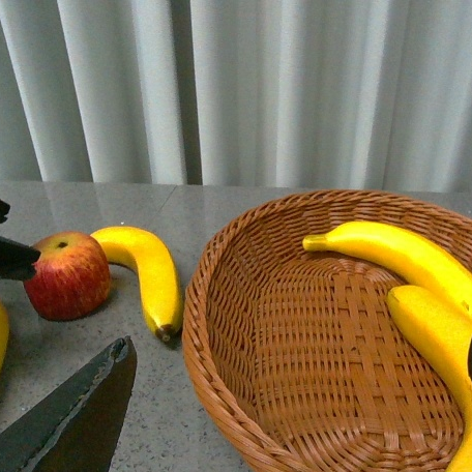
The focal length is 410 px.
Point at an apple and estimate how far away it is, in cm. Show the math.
Pixel: (67, 287)
Edge pixels: (53, 235), (80, 317)
Apparent size = sqrt((80 - 53)^2 + (317 - 235)^2) = 86 px
Physical size ≈ 7.5 cm
Distance = focal length * physical size / apparent size = 410 * 7.5 / 86 = 35.8 cm
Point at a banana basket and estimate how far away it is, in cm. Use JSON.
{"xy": [307, 377], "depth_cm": 28.1}
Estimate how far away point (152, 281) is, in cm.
33.8
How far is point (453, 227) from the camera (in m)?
0.37
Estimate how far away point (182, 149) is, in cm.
61.5
